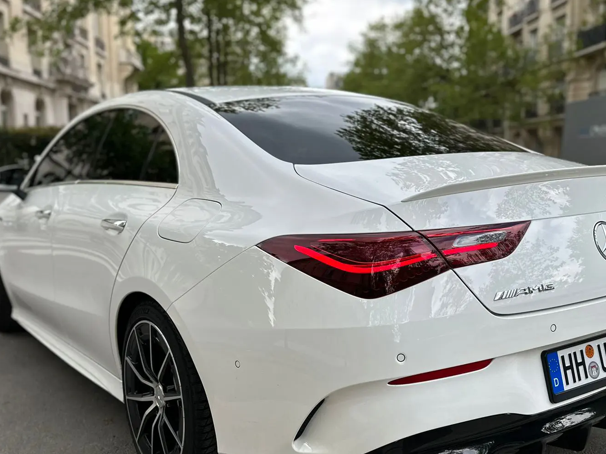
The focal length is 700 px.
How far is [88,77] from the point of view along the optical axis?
43.7 metres

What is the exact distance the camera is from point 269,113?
2894 mm

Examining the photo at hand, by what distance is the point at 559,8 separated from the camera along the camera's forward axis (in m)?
38.1

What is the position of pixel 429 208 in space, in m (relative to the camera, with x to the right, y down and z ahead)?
(0.37, -0.05, 2.01)

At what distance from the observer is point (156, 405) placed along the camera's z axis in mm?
2619

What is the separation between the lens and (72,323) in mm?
3436

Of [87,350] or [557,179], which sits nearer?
[557,179]

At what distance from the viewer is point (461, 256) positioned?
195cm

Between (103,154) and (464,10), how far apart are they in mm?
33088

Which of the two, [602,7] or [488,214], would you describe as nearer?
[488,214]

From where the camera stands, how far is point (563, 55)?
33666 mm

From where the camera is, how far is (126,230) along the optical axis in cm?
280

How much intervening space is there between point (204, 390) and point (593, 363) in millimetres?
1260

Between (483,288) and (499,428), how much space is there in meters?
0.41

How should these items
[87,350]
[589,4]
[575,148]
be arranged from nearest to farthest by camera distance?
1. [87,350]
2. [575,148]
3. [589,4]

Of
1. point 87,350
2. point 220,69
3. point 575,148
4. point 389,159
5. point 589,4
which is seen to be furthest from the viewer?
point 589,4

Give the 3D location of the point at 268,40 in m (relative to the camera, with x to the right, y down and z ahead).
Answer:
(-1.16, -6.37, 24.03)

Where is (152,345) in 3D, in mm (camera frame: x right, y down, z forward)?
(-558, 442, 2594)

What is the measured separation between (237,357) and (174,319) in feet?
1.09

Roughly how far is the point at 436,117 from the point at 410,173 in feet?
3.96

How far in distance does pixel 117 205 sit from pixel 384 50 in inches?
1835

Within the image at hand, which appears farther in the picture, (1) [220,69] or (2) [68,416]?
(1) [220,69]

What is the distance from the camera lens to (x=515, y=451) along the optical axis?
2.01m
